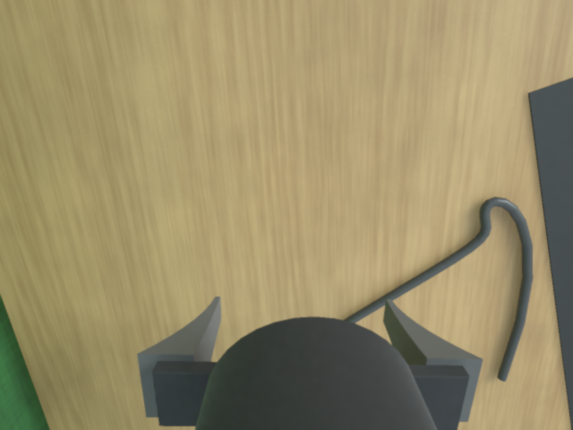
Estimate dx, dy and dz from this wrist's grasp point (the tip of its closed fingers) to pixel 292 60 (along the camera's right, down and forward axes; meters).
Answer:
(-0.005, -0.132, 0.021)

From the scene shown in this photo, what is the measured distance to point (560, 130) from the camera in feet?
0.670

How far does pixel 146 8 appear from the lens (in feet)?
0.613

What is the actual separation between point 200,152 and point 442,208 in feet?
0.504

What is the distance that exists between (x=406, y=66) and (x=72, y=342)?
0.952ft

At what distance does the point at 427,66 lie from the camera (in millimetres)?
195

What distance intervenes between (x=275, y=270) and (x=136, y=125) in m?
0.124

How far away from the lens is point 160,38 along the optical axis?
0.628ft

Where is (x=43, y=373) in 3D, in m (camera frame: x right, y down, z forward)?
(-0.184, 0.120, 0.266)

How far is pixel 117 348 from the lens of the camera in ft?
0.847

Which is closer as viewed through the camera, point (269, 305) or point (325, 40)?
point (325, 40)

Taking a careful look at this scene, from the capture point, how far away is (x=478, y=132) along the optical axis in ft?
0.676

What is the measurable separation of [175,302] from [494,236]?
21.8 cm

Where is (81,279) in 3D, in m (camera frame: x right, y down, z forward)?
(-0.140, 0.044, 0.240)

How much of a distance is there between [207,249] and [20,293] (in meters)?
0.137

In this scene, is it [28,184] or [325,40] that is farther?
[28,184]

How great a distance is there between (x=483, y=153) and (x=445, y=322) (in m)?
0.120

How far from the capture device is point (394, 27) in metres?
0.189

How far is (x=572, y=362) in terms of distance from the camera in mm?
257

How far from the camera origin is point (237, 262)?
0.771ft

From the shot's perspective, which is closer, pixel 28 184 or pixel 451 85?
pixel 451 85

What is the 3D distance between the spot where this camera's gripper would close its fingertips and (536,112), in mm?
173

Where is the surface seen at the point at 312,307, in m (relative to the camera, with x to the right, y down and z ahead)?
(0.018, 0.065, 0.246)

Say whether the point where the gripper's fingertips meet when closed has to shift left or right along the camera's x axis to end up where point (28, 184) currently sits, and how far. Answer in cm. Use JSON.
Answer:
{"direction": "left", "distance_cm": 16.9}
